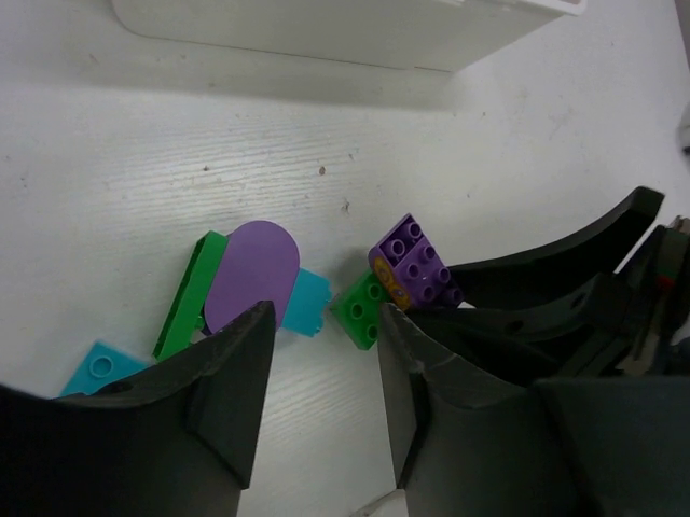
which farther the point at [390, 165] vs the point at [127, 360]	the point at [390, 165]
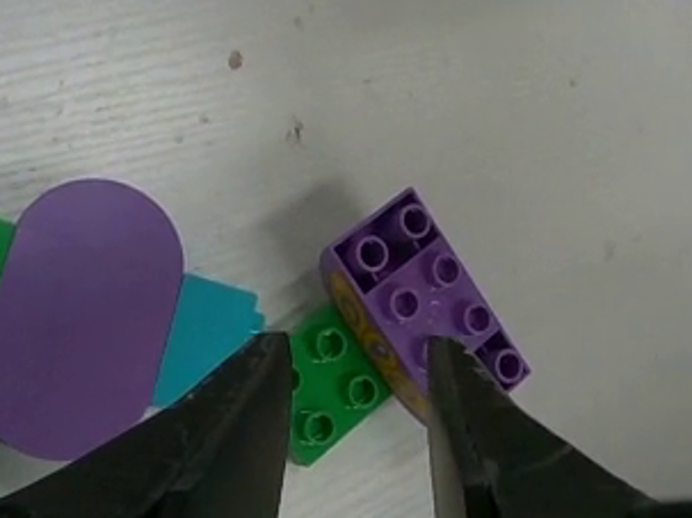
which farther the point at [647, 5] vs the point at [106, 462]	the point at [647, 5]
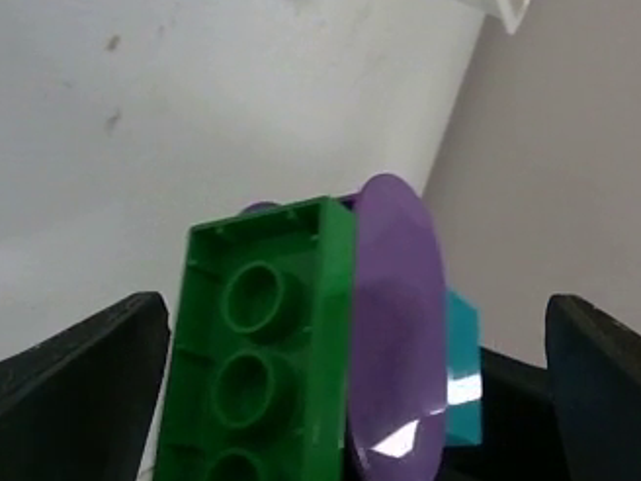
which farther the point at [468, 194] vs the point at [384, 20]	the point at [468, 194]
